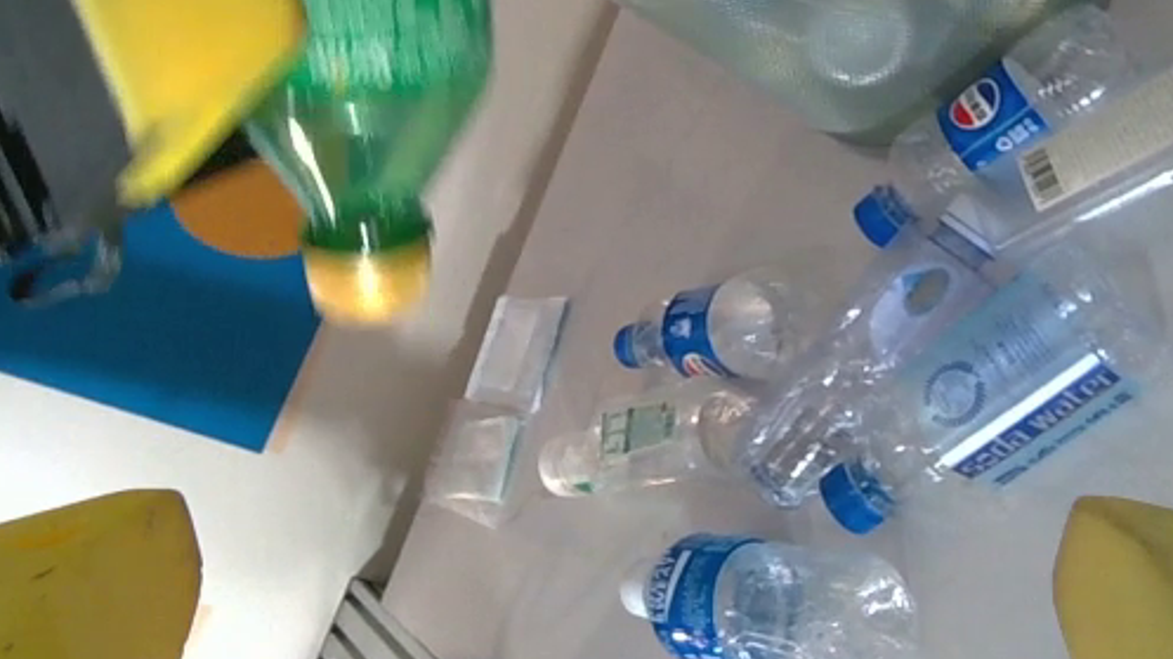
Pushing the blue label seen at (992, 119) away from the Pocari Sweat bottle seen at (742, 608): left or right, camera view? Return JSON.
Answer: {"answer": "right"}
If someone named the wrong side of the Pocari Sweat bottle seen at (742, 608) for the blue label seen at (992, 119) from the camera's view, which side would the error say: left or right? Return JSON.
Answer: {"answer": "left"}
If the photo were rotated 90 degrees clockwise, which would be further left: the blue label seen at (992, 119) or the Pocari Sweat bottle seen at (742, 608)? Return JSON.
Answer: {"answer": "the Pocari Sweat bottle"}
